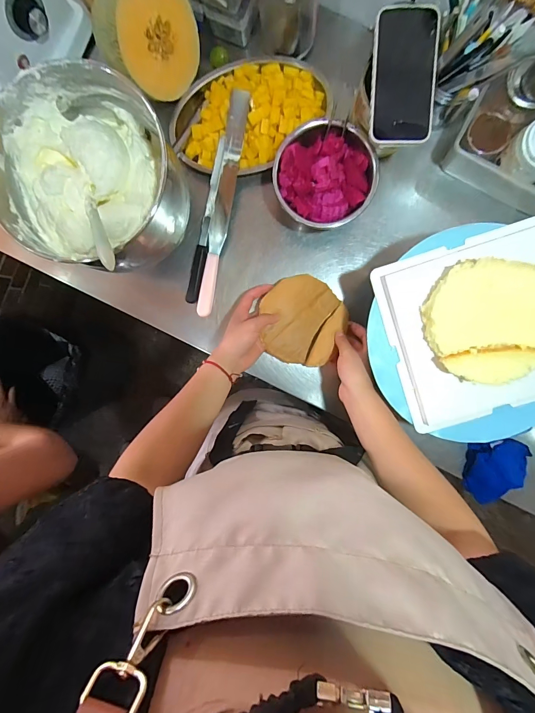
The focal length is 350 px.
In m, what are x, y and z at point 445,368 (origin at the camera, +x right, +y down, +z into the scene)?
(0.234, 0.016, 0.456)

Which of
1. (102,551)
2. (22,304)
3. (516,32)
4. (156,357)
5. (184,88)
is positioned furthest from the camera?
(156,357)

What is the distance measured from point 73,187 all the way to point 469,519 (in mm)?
636

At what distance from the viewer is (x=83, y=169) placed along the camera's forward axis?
47.7 centimetres

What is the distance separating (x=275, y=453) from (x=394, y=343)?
0.26 metres

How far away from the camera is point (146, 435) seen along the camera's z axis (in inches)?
16.06

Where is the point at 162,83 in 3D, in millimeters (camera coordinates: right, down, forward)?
(-166, -429, 544)

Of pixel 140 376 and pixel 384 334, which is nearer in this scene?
pixel 384 334

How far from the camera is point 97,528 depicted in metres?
0.24

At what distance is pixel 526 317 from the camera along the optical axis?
16.94 inches

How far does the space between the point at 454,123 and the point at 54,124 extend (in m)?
0.60

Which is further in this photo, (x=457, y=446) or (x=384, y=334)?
(x=457, y=446)

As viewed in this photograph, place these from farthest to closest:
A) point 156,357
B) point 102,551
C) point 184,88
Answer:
point 156,357
point 184,88
point 102,551

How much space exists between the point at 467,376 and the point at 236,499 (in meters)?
0.35

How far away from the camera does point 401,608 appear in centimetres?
17.6

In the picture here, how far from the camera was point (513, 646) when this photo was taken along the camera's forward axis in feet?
0.60

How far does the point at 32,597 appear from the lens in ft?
0.57

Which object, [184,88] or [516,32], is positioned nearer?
[516,32]

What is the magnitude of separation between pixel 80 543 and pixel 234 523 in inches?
3.92

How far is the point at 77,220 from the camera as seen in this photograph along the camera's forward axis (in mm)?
483

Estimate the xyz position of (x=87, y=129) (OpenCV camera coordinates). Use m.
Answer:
(-0.236, -0.299, 0.454)

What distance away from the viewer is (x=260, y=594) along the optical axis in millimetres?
175

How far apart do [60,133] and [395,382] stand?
0.57 metres
